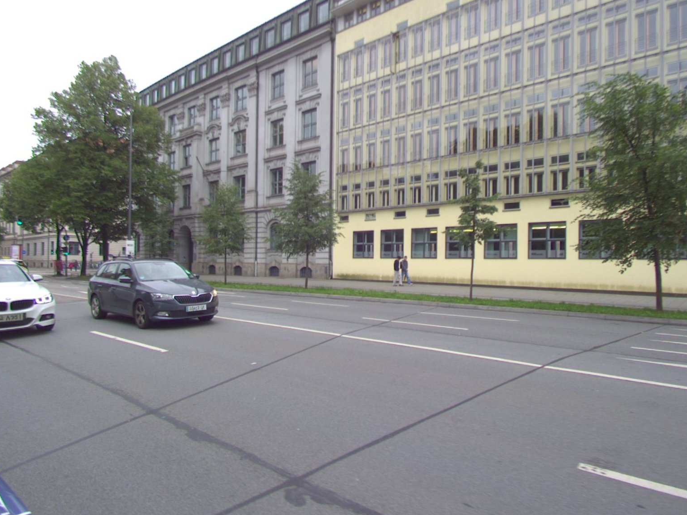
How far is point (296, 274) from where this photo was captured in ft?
121

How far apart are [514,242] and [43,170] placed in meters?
35.8

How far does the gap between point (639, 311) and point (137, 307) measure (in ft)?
43.7

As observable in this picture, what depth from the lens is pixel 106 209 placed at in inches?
1523

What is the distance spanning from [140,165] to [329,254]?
62.2ft

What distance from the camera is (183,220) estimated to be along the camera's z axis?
47.2 metres

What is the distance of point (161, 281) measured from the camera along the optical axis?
10219 mm

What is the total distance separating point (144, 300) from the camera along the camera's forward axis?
9901 millimetres

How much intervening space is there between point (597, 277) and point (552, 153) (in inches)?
261

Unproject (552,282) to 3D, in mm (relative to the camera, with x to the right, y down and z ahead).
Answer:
(10937, 1255, 23484)

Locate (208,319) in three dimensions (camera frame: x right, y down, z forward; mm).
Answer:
(-2983, 1332, 9966)

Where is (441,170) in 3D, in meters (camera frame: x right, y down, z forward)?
(6.10, -5.22, 27.85)

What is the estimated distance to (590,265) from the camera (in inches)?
880

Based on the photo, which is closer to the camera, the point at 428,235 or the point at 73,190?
the point at 428,235

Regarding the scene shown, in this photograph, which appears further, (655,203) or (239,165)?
(239,165)

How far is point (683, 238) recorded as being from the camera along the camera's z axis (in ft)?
44.3

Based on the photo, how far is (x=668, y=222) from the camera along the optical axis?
12.5 meters

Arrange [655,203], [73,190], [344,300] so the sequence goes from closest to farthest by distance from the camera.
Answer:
[655,203] → [344,300] → [73,190]

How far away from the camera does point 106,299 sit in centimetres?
1068

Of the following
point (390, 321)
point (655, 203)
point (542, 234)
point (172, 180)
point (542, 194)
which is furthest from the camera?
point (172, 180)

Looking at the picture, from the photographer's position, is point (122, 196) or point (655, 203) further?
point (122, 196)

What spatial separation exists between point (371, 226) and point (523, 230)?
10.5 m

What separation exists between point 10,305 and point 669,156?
16.0 m
